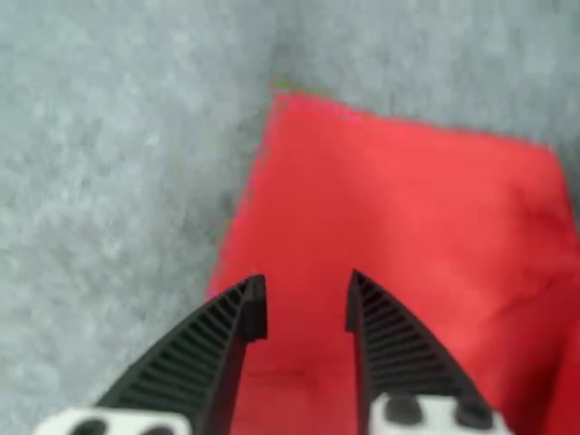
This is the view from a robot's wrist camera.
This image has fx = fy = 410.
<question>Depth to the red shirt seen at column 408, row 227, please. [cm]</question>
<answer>14.5 centimeters</answer>
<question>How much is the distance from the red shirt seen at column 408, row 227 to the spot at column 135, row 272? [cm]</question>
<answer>10.4 centimeters</answer>
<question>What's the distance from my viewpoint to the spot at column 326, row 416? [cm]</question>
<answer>13.4 centimeters</answer>
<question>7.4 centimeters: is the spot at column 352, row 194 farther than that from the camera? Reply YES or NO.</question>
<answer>YES</answer>
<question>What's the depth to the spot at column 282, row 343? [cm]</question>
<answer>14.3 centimeters</answer>
